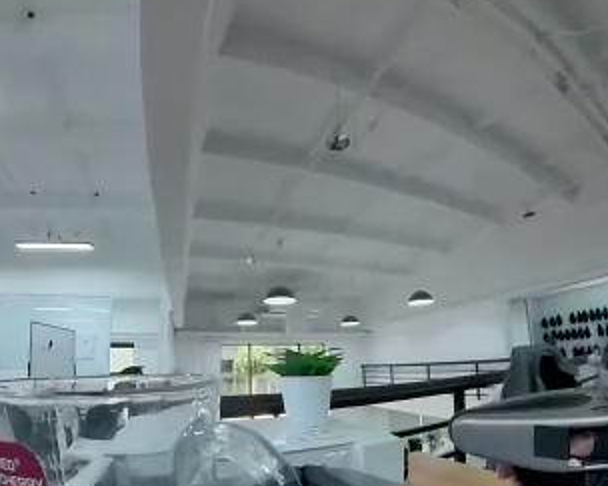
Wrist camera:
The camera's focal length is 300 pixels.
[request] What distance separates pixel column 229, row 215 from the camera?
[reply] 5.16 m
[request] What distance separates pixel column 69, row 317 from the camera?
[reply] 4.50 m
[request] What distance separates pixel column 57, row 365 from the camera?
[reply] 3.86 m
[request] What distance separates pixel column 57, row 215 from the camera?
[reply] 4.47 m
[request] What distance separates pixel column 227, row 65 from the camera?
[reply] 2.83 m
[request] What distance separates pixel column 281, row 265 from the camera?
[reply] 6.39 m
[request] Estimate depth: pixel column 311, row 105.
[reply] 3.38 m
